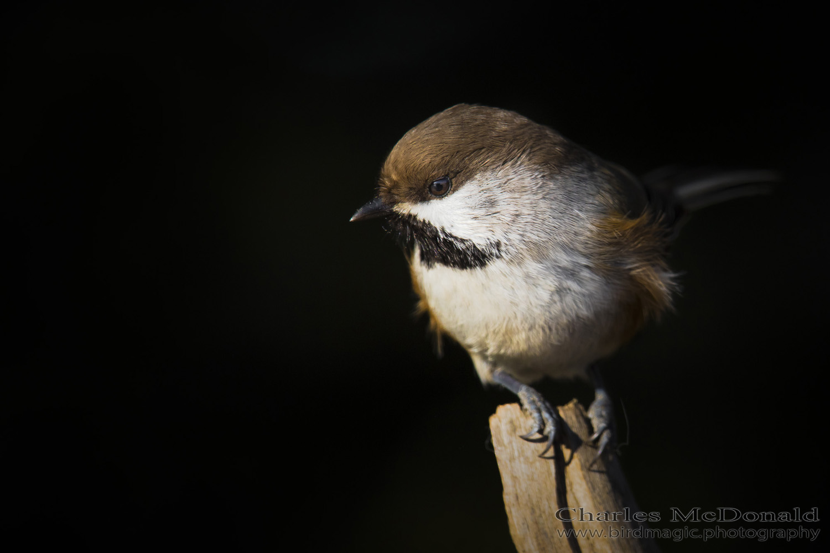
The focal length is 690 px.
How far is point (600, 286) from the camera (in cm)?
15.1
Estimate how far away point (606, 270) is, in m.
0.151
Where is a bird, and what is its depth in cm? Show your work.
Position in the image: (537, 246)
Opposite edges: (384, 167), (660, 312)
Apparent size = √((660 - 384)² + (312 - 167)²) = 312 px
Physical size ≈ 6.8 cm
Distance from the camera = focal length · physical size / apparent size = 690 · 6.8 / 312 = 15.0 cm
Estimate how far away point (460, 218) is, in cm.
14.5
